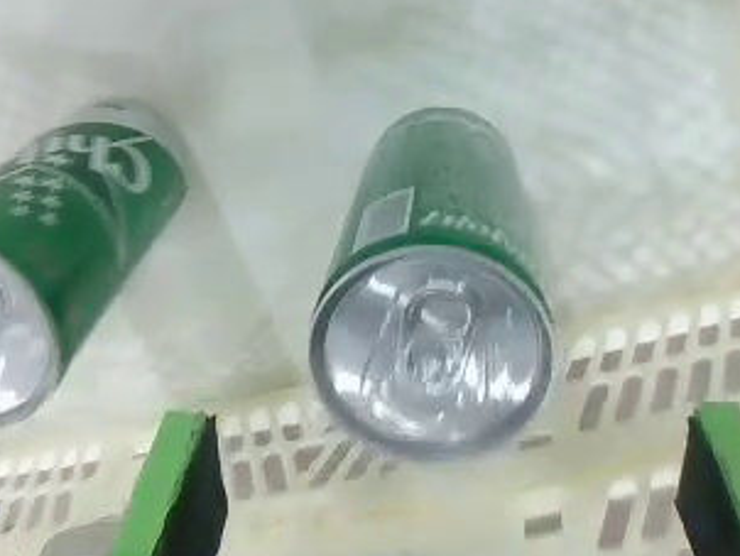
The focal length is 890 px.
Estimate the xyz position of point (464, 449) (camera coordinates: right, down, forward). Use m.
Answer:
(0.020, 0.038, 0.192)

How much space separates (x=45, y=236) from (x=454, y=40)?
5.85 inches

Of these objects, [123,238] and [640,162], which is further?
[640,162]

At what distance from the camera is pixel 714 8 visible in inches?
10.56

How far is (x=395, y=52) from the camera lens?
28.6 cm

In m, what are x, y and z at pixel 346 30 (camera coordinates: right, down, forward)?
(-0.008, -0.081, 0.284)

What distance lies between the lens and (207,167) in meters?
0.31

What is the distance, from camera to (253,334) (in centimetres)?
33.3

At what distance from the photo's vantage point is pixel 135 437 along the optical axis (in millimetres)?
348

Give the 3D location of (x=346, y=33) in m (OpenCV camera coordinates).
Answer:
(-0.008, -0.080, 0.284)

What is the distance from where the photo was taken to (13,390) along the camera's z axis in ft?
0.65

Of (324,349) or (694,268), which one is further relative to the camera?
(694,268)

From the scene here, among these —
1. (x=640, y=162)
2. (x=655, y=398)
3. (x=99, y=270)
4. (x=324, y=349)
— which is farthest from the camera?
(x=640, y=162)

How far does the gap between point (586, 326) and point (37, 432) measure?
0.23 metres

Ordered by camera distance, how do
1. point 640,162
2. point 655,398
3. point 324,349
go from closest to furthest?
point 324,349 < point 655,398 < point 640,162

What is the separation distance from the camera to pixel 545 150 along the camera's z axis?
29.5 cm

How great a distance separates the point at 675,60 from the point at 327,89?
0.12 m

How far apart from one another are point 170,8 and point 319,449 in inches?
6.18

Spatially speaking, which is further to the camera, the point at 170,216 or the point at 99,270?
the point at 170,216

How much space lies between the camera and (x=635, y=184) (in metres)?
0.30

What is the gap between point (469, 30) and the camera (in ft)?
0.92

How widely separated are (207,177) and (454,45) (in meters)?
0.10

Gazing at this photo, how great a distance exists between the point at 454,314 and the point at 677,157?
14.9 centimetres
